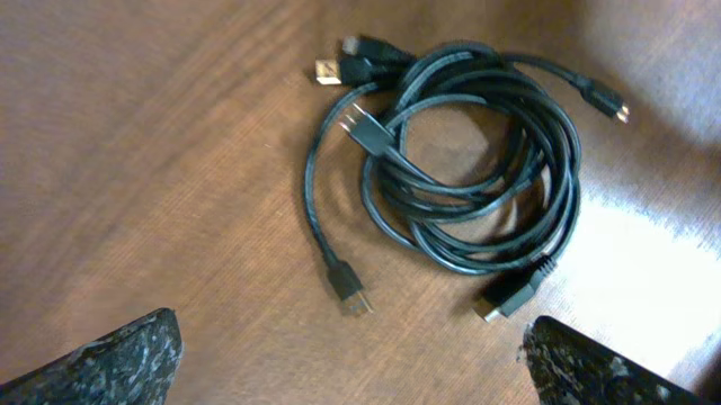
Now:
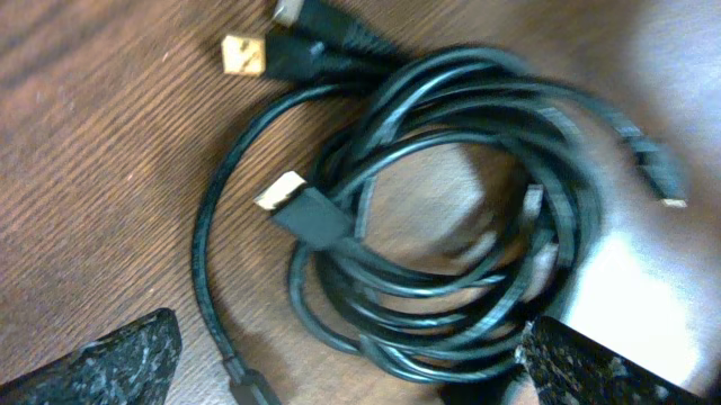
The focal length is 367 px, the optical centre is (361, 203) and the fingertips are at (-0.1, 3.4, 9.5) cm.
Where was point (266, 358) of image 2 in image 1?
[351, 258]
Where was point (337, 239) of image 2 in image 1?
[386, 146]
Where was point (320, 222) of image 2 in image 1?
[375, 136]
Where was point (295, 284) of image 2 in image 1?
[365, 185]
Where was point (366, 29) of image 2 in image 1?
[393, 49]
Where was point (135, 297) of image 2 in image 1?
[268, 216]
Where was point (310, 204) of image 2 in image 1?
[369, 124]
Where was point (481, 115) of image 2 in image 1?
[472, 84]
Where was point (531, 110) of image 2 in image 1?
[504, 76]
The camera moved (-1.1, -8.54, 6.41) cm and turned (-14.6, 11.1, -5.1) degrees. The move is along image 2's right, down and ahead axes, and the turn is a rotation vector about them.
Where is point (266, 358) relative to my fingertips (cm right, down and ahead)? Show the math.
Same point in image 1: (351, 258)
Lens distortion: small
Without the rotation = (351, 258) rotated by (14.6, -11.1, 5.1) degrees = (278, 160)
Shift in y = 160 − 358 = -198 px
Pixels from centre = 160 − 203 = -43 px
Depth = (focal length × move down − pixels from centre × move ahead) ÷ shift = (367 × (-8.54) − (-43) × 6.41) ÷ (-198) = (-3134.18 − (-275.63)) ÷ (-198) = -2858.55 ÷ (-198) = 14.4 cm
Right of the camera = (x − centre x) × depth ÷ focal length = (266 − 361) × 14.4 ÷ 367 = -3.7 cm
Down from the camera = (y − centre y) × depth ÷ focal length = (358 − 203) × 14.4 ÷ 367 = 6.1 cm
Offset = (right, down, depth) − fingertips = (-3.7, 6.1, 14.4) − (-0.1, 3.4, 9.5) = (-3.6, 2.7, 4.9) cm
If I closed now, would that point be between the fingertips? no
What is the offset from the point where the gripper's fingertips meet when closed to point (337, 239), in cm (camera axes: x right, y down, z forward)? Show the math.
Same point in image 1: (386, 146)
Lens distortion: small
Without the rotation = (386, 146) rotated by (14.6, -11.1, 5.1) degrees = (323, 43)
Shift in y = 43 − 239 = -196 px
Pixels from centre = 43 − 203 = -160 px
Depth = (focal length × move down − pixels from centre × move ahead) ÷ shift = (367 × (-8.54) − (-160) × 6.41) ÷ (-196) = (-3134.18 − (-1025.6)) ÷ (-196) = -2108.58 ÷ (-196) = 10.8 cm
Right of the camera = (x − centre x) × depth ÷ focal length = (337 − 361) × 10.8 ÷ 367 = -0.7 cm
Down from the camera = (y − centre y) × depth ÷ focal length = (239 − 203) × 10.8 ÷ 367 = 1.1 cm
Offset = (right, down, depth) − fingertips = (-0.7, 1.1, 10.8) − (-0.1, 3.4, 9.5) = (-0.6, -2.3, 1.3) cm
If I closed now, would that point be between the fingertips? no
